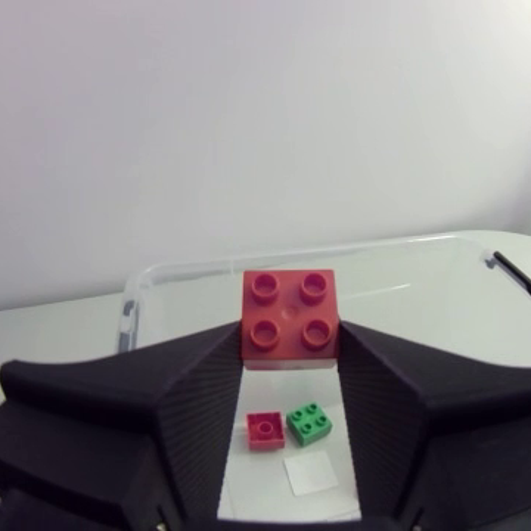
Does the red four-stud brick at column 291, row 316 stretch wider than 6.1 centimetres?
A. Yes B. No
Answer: B
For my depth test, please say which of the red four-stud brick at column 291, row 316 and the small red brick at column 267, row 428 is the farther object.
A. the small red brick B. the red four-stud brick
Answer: A
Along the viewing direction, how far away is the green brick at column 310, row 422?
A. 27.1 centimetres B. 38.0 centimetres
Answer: A
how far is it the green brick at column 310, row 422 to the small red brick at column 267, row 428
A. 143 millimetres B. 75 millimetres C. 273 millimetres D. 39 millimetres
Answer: D
